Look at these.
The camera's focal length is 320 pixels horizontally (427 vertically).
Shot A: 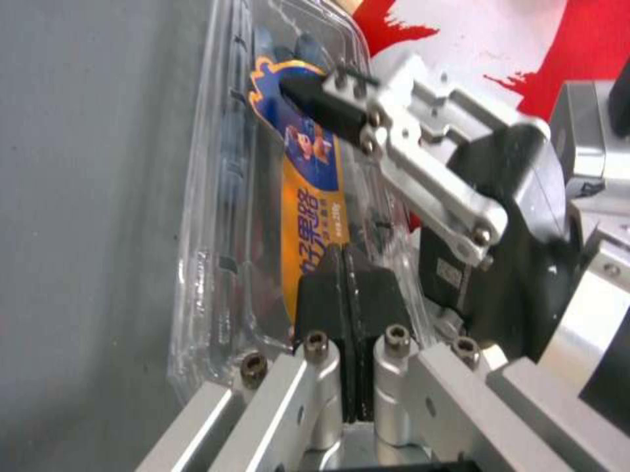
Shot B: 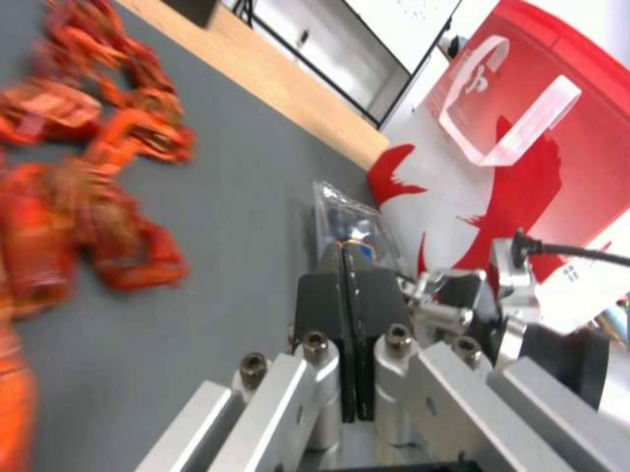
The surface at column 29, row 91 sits 196mm from the camera.
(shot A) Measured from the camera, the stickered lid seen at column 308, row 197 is 154mm away.
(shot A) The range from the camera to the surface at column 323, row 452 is 96mm.
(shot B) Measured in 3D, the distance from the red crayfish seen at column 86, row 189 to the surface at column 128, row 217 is 24mm.
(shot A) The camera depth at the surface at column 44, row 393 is 88mm.
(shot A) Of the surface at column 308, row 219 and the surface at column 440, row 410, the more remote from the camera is the surface at column 308, row 219.
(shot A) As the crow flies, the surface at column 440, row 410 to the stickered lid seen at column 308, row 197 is 99mm.
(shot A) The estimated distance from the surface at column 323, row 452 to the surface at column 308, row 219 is 79mm.
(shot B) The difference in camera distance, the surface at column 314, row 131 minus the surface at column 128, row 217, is 350mm.
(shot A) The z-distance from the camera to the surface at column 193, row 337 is 121mm.
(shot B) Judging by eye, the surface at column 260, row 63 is 552mm from the camera.
